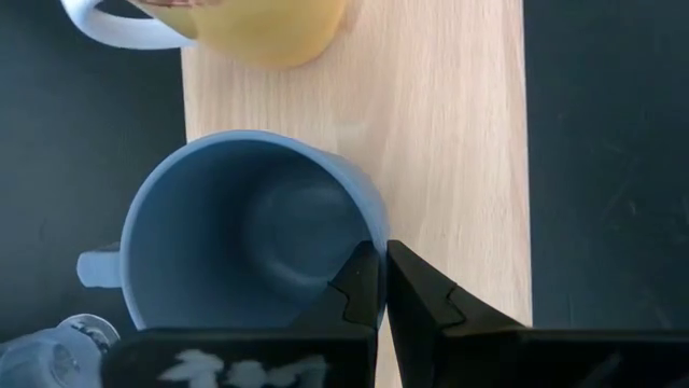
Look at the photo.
Input: Calculate the distance from pixel column 111, row 165 to pixel column 313, row 312.
(a) 572 millimeters
(b) 273 millimeters
(c) 1201 millimeters
(d) 2520 millimeters
Output: (b) 273 millimeters
Input: If you stretched a string from pixel column 392, row 132 straight to pixel column 114, row 115, how long would it be?
(a) 216 millimeters
(b) 2127 millimeters
(c) 993 millimeters
(d) 463 millimeters
Output: (a) 216 millimeters
Input: distance from pixel column 543, row 89 to pixel column 69, row 96?
(a) 345 millimeters
(b) 242 millimeters
Output: (a) 345 millimeters
